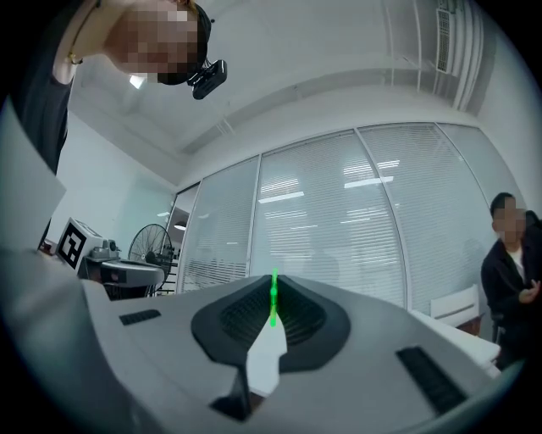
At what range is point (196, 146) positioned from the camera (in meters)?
2.44

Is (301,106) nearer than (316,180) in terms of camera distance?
No

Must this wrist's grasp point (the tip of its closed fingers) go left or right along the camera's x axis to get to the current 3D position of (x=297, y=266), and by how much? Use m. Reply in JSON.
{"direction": "right", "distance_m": 0.177}

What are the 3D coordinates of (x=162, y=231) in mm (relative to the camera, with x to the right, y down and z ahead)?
(-1978, 299, 1863)

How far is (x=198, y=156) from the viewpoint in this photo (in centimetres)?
236.3

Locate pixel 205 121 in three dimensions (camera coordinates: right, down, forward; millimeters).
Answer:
(-1237, -1718, 1882)

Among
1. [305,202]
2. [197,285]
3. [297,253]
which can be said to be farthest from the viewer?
[197,285]

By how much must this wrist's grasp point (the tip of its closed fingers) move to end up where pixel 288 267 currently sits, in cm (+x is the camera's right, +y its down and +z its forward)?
(11.6, 31.3, 74.7)

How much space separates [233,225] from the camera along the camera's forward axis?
3.891 ft

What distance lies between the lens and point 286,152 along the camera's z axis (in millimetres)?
1295

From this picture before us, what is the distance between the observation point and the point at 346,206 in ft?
2.74

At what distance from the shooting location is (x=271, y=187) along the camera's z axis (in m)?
1.19

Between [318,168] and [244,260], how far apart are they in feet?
3.31

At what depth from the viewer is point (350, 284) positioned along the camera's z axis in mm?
654

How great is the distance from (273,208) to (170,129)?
2858 mm

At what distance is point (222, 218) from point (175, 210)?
156.7cm

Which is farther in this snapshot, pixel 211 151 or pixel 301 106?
pixel 211 151

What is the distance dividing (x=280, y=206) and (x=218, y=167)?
1.22 meters

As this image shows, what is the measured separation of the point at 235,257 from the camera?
41.03 inches

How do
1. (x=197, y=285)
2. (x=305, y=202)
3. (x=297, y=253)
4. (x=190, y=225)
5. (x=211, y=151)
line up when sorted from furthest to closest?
(x=211, y=151), (x=190, y=225), (x=197, y=285), (x=305, y=202), (x=297, y=253)

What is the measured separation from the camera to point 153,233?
1.73 meters

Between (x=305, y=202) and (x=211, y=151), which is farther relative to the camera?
(x=211, y=151)

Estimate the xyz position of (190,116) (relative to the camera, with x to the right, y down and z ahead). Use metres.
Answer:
(-1.531, -1.829, 1.776)

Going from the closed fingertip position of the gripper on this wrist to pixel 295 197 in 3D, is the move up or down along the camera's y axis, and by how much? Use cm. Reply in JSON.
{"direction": "up", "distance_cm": 19.5}

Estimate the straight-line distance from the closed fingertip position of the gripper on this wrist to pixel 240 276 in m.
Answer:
0.99

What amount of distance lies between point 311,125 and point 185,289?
2374 mm

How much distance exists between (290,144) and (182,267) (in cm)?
190.4
